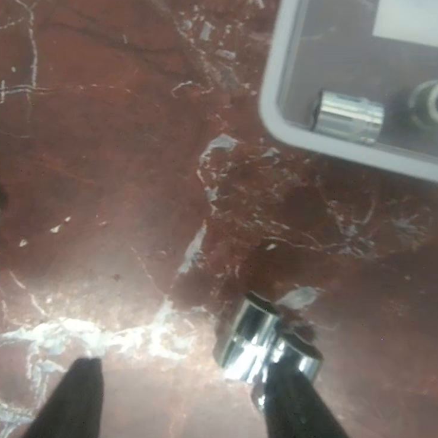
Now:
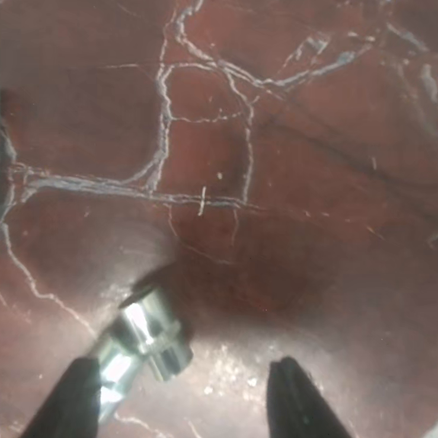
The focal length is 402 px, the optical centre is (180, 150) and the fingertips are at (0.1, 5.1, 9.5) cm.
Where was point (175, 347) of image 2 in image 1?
out of view
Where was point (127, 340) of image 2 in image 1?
out of view
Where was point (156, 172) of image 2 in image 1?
out of view
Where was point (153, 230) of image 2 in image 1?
out of view
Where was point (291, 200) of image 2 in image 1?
[68, 79]
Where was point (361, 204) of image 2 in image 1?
[119, 72]
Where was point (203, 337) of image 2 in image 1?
[14, 199]
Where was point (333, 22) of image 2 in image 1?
out of view
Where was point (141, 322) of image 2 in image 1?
out of view
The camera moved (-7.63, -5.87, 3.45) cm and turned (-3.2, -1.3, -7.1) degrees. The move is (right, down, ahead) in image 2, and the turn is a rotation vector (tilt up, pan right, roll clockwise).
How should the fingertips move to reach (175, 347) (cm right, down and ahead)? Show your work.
In image 1: out of view, so can't triangulate
Estimated depth ≈ 12.8 cm
Right of the camera ≈ -0.2 cm
Down from the camera ≈ 5.9 cm
From the fingertips = (right, down, depth) − fingertips = (-0.2, 5.9, 12.8) − (0.1, 5.1, 9.5) = (-0.3, 0.8, 3.3) cm
Would closing now pinch that exact spot? no
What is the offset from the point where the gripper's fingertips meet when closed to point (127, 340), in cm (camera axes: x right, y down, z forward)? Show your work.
In image 1: out of view, so can't triangulate
Estimated depth ≈ 13.1 cm
Right of the camera ≈ -1.7 cm
Down from the camera ≈ 5.8 cm
From the fingertips = (right, down, depth) − fingertips = (-1.7, 5.8, 13.1) − (0.1, 5.1, 9.5) = (-1.8, 0.7, 3.6) cm
Would closing now pinch that exact spot? no
